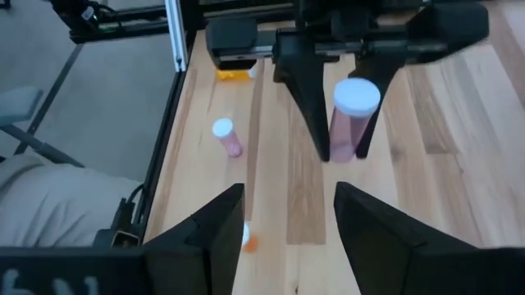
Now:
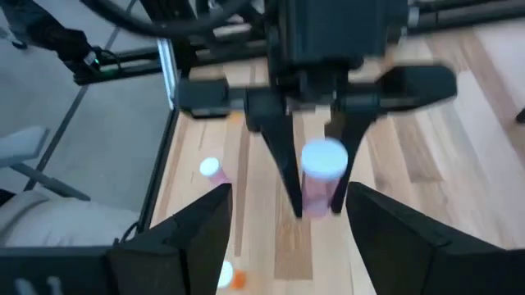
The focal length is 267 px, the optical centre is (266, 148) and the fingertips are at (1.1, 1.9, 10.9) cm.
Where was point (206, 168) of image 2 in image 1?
[219, 128]
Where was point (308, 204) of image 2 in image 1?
[336, 148]
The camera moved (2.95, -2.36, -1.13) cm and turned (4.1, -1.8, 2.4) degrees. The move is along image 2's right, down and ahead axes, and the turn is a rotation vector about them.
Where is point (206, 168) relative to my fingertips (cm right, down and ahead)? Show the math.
Match in image 1: (219, 128)
Lens distortion: small
Corrected for the turn = (219, 128) rotated by (-4.1, 1.8, -2.4) degrees = (227, 149)
Parallax in x = 227 - 206 = 21 px
Pixels from centre = 227 - 266 = -39 px
Depth = (focal length * move right - pixels from centre * move ahead) / parallax = (267 * 2.95 - (-39) * (-1.13)) / 21 = (787.65 - 44.07) / 21 = 743.58 / 21 = 35.4 cm
Right of the camera = (x - centre x) * depth / focal length = (206 - 266) * 35.4 / 267 = -8.0 cm
Down from the camera = (y - centre y) * depth / focal length = (168 - 148) * 35.4 / 267 = 2.7 cm
Offset = (right, down, depth) - fingertips = (-8.0, 2.7, 35.4) - (1.1, 1.9, 10.9) = (-9.1, 0.8, 24.5) cm
Between the fingers? no
